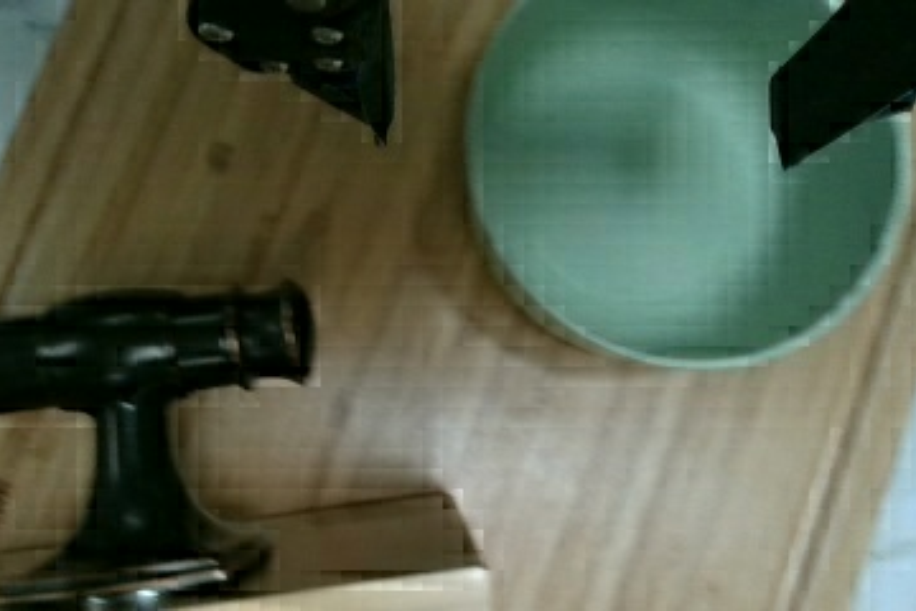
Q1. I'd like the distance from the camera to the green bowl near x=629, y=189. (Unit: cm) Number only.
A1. 25.5

